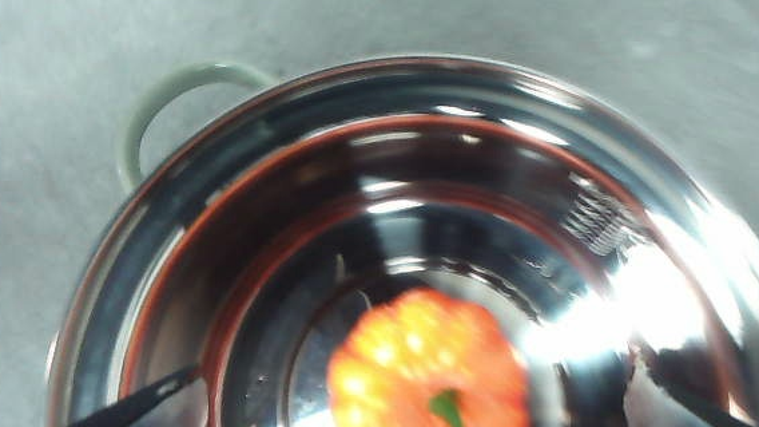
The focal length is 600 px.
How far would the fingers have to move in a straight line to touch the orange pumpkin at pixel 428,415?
82 millimeters
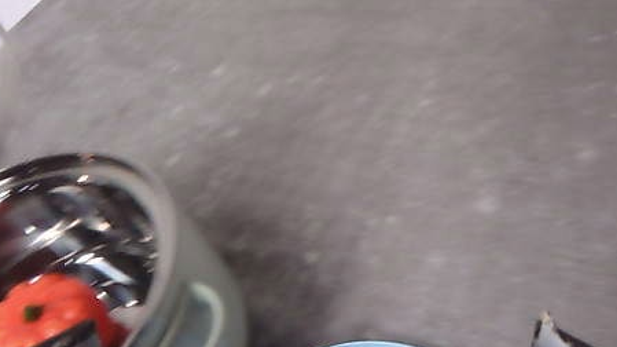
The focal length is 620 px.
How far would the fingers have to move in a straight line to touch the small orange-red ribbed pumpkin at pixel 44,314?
309 millimeters
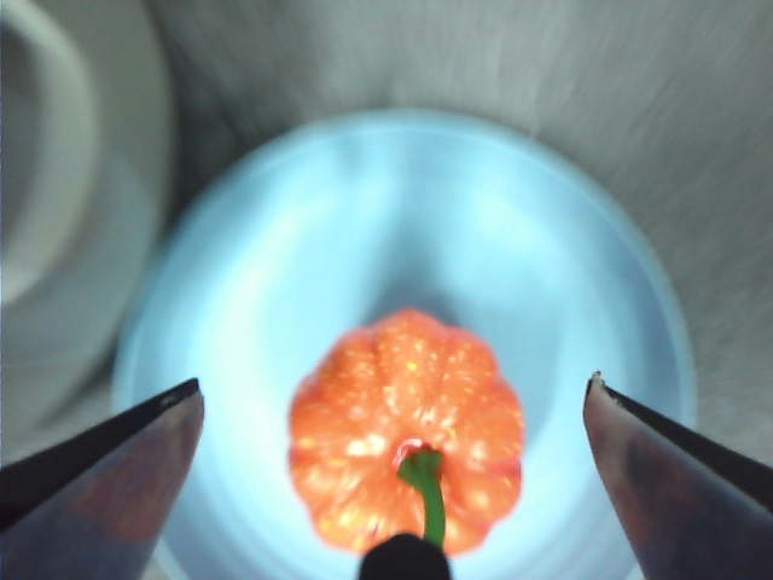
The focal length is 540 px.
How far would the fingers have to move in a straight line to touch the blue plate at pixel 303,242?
105 millimeters
